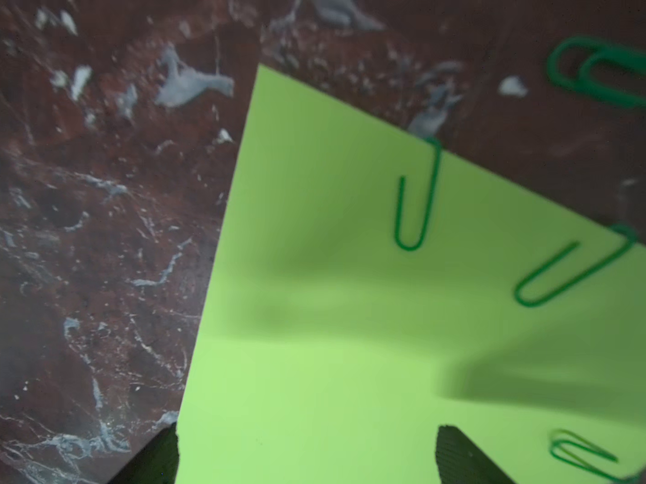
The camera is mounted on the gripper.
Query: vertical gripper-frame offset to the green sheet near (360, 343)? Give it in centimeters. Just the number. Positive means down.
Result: -1.8
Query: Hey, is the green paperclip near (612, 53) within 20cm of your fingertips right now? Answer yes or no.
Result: Yes.
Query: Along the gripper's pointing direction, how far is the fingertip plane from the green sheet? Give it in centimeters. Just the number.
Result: 2.3
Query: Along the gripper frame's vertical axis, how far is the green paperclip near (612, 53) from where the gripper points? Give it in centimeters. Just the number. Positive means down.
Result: -9.7
